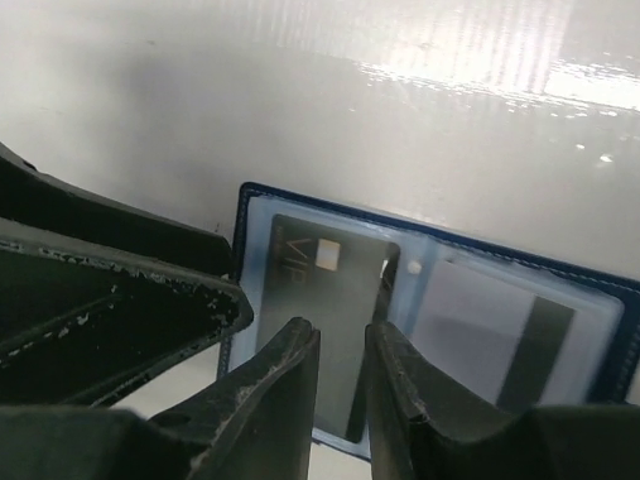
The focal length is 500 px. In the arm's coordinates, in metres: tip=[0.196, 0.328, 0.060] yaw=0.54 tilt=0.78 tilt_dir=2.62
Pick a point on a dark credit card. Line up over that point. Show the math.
Dark credit card: pixel (328, 276)
Where the gripper would land: (386, 301)
Error right in the image ~ -0.024 m
Error up in the image ~ 0.007 m
Image right, in the arm's axes = (cos(yaw), sin(yaw)) = (cos(0.54), sin(0.54)) = (0.858, 0.514)
Image up, in the arm's axes = (-sin(yaw), cos(yaw)) = (-0.514, 0.858)
Move = error right * image right + error up * image up = -0.024 * (0.858, 0.514) + 0.007 * (-0.514, 0.858) = (-0.024, -0.006) m
Goal = tip + move = (0.196, 0.328) + (-0.024, -0.006) = (0.172, 0.322) m
Length of the move = sqrt((-0.024)**2 + (-0.006)**2) = 0.025 m
Already lined up (within 0.02 m)? 0.025 >= 0.02, so no
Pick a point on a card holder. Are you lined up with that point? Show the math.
Card holder: pixel (527, 329)
Where the gripper would land: (386, 301)
Error right in the image ~ 0.050 m
Error up in the image ~ -0.002 m
Image right, in the arm's axes = (cos(yaw), sin(yaw)) = (cos(0.54), sin(0.54)) = (0.858, 0.514)
Image up, in the arm's axes = (-sin(yaw), cos(yaw)) = (-0.514, 0.858)
Move = error right * image right + error up * image up = 0.050 * (0.858, 0.514) + (-0.002) * (-0.514, 0.858) = (0.044, 0.024) m
Goal = tip + move = (0.196, 0.328) + (0.044, 0.024) = (0.240, 0.352) m
Length of the move = sqrt(0.044**2 + 0.024**2) = 0.050 m
Lined up (within 0.02 m)? 0.050 >= 0.02, so no
